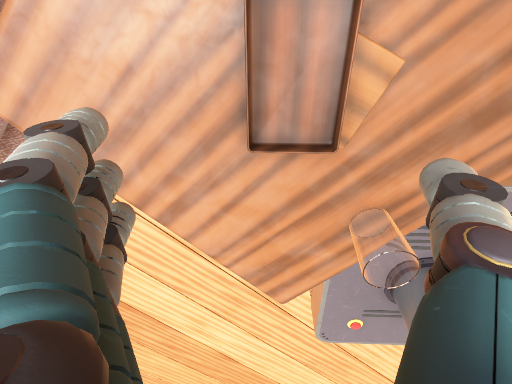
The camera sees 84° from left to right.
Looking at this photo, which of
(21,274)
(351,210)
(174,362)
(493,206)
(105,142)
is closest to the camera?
(21,274)

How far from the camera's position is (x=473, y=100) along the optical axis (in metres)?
0.365

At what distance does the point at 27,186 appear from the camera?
9.7 centimetres

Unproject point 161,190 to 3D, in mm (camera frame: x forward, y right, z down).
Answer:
(460, -152, -2)

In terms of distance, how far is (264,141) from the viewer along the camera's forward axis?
15.63 inches

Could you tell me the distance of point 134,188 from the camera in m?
0.459

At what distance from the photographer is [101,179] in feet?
0.601

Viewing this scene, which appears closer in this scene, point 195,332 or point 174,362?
point 195,332

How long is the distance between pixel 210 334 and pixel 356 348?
30.10 inches

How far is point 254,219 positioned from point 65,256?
0.413 meters

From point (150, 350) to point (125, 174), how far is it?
4.935 ft

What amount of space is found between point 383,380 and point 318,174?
1.801 meters

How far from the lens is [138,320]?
143.0cm

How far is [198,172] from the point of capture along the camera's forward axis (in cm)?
43.9

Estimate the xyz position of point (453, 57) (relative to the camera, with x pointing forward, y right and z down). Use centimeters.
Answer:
(33.9, 23.4, -15.9)

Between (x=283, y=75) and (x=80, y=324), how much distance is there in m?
0.340

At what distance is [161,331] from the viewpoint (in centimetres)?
147.7

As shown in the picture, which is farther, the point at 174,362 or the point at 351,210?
the point at 174,362

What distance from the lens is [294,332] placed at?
143.8 cm

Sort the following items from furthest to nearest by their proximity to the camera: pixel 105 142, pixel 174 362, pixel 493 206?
pixel 174 362, pixel 105 142, pixel 493 206

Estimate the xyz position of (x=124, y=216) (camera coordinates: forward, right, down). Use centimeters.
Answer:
(21.2, -9.7, 1.8)

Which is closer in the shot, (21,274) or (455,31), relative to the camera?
(21,274)

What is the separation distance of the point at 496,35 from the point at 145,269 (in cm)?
126.8
